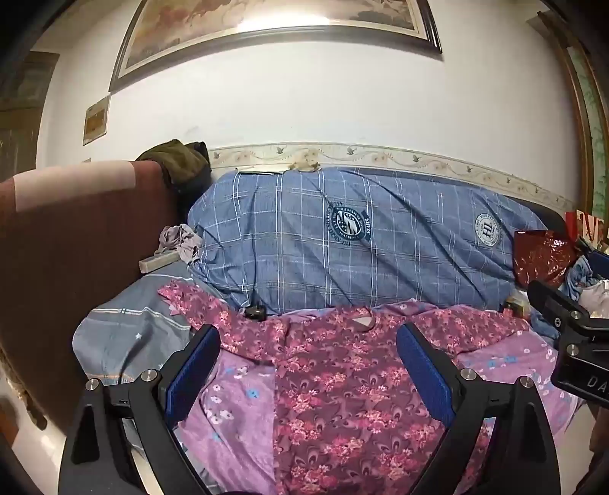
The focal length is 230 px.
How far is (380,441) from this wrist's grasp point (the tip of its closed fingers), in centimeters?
38.1

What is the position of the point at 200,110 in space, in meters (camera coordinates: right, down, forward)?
(-0.467, -0.653, 0.812)

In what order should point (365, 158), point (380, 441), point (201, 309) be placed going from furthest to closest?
point (365, 158)
point (201, 309)
point (380, 441)

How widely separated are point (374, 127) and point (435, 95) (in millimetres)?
335

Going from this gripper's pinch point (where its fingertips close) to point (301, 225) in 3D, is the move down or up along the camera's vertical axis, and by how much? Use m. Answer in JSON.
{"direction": "up", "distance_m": 0.133}

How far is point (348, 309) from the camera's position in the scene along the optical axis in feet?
2.17

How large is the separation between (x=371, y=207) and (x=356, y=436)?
580 millimetres

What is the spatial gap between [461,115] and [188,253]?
1229mm

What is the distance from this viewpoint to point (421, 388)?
0.08 metres

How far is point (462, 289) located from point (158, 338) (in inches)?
34.34

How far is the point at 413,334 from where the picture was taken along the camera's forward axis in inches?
3.73

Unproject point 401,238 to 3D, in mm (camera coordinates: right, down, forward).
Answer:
(272, -59, 636)

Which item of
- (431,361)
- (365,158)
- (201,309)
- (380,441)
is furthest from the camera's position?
(365,158)

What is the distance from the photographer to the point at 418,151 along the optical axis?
0.78 m

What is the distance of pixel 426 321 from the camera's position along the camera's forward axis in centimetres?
62.8

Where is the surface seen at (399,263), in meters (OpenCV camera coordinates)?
(0.267, 0.013, 0.636)

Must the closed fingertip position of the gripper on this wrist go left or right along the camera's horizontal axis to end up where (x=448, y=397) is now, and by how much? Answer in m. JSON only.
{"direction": "right", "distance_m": 0.049}

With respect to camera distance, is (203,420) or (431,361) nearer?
(431,361)

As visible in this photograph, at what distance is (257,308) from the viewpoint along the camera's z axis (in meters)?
0.67

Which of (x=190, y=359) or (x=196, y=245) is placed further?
(x=196, y=245)

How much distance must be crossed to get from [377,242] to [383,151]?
408mm

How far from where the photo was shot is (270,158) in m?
0.86

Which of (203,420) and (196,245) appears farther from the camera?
(196,245)

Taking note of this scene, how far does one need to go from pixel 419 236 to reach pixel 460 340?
0.33m

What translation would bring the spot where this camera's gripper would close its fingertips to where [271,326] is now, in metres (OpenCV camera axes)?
(-0.096, 0.151, 0.503)

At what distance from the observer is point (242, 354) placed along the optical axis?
1.869 feet

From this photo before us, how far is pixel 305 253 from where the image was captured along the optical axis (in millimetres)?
675
